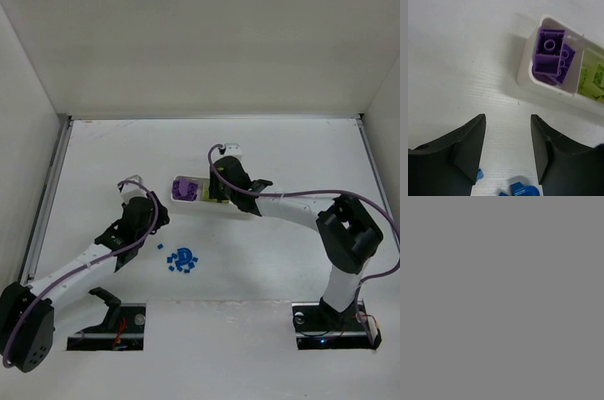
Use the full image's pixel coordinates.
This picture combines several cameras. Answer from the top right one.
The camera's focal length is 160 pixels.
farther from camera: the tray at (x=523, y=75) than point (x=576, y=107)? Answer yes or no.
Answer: no
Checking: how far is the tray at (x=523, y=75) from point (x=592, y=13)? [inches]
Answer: 9.6
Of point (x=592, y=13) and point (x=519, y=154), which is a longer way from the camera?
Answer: point (x=592, y=13)
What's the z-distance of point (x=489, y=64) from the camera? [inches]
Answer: 9.4
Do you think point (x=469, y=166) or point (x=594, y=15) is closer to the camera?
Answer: point (x=469, y=166)
